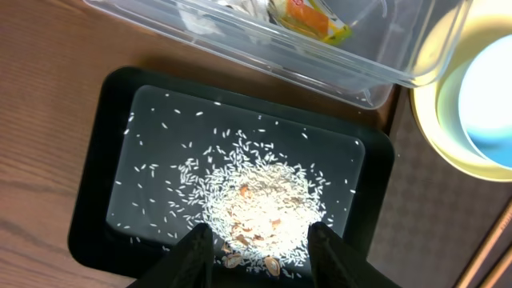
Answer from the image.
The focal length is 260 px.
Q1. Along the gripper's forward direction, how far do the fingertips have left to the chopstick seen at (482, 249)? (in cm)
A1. About 12.8 cm

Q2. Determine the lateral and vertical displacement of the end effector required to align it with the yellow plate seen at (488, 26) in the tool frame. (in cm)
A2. Right 23.4 cm, then up 6.4 cm

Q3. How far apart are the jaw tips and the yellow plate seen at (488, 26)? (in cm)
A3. About 32.6 cm

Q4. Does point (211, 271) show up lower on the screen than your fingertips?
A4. Yes

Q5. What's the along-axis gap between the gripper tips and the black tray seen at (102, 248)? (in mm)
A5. About 116 mm

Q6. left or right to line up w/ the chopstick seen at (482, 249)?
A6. Right

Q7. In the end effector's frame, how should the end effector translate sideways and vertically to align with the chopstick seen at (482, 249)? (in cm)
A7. Right 24.1 cm, then down 15.0 cm

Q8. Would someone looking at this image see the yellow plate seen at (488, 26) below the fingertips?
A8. No

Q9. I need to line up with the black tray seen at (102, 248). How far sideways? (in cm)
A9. Left 15.7 cm

